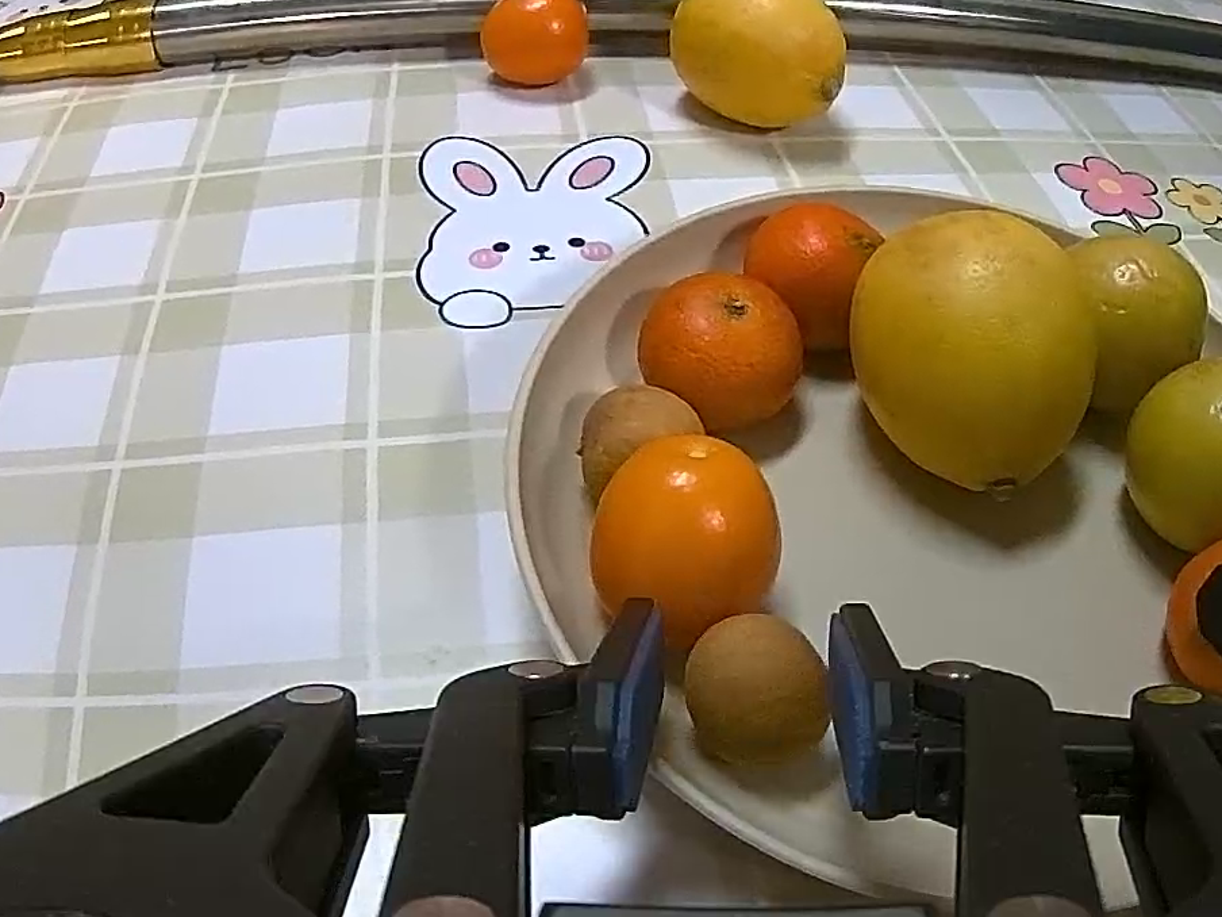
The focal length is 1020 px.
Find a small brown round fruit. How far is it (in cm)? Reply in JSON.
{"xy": [753, 687], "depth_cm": 13.9}
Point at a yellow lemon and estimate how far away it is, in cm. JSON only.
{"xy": [760, 45], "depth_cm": 29.3}
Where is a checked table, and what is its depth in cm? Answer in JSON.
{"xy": [87, 350], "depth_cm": 21.8}
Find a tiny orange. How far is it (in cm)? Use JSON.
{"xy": [535, 38], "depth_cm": 30.9}
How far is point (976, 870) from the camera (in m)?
0.067
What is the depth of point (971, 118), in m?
0.346
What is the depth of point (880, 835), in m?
0.147
